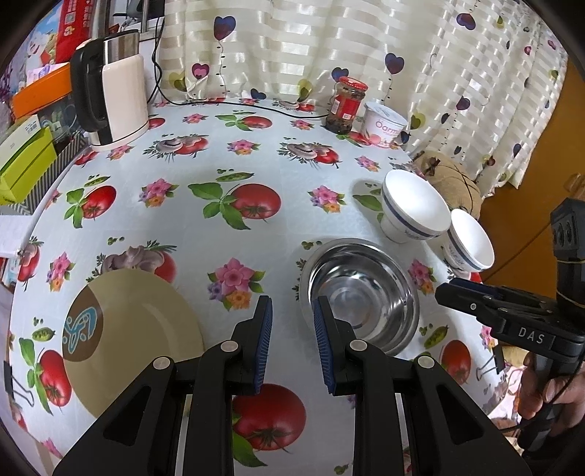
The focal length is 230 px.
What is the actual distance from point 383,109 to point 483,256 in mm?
417

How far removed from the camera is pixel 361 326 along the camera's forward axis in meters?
0.22

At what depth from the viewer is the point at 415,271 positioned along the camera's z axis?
278 millimetres

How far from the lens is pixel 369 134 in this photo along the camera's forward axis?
1.551 ft

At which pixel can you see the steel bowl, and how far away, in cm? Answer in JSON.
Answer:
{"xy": [360, 295], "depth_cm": 23.9}

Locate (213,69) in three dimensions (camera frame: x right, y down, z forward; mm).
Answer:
(-186, -424, 393)

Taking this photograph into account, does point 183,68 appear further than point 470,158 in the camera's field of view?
No

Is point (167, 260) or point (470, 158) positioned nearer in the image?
point (167, 260)

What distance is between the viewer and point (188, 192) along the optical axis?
0.910 feet

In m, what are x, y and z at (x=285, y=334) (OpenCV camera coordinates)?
(-0.005, 0.084, 0.202)

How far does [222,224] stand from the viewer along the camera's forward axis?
10.20 inches

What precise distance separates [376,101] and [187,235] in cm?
62.5

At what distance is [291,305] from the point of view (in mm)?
220

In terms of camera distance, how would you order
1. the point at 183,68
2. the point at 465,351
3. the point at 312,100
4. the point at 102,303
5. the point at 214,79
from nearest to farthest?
the point at 102,303
the point at 465,351
the point at 183,68
the point at 214,79
the point at 312,100

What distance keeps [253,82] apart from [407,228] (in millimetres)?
505

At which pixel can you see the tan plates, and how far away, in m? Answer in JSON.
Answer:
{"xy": [135, 341], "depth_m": 0.149}

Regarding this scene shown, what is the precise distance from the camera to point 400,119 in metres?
0.44

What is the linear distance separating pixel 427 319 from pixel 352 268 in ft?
0.41

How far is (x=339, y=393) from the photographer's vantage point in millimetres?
66
